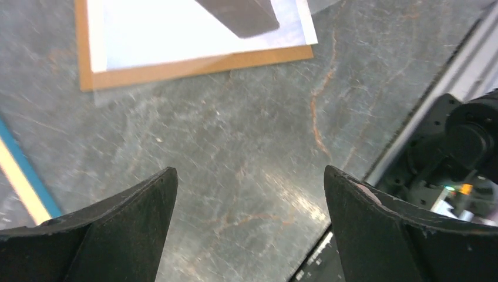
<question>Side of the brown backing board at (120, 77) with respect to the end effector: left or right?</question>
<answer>Left</answer>
